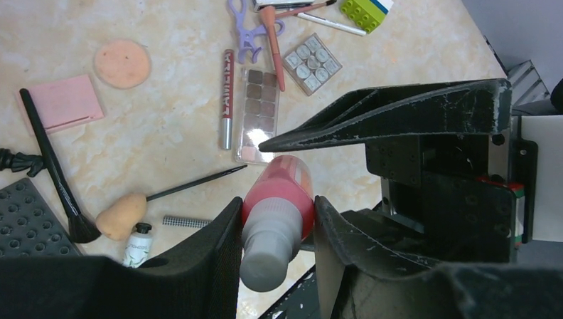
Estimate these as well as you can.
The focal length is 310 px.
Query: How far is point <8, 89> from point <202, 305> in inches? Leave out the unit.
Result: 16.0
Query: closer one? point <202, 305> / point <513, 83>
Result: point <202, 305>
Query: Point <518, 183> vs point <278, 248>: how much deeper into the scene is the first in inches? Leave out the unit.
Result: 1.6
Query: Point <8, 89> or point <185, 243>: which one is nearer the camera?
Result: point <185, 243>
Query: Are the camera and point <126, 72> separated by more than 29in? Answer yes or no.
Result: No
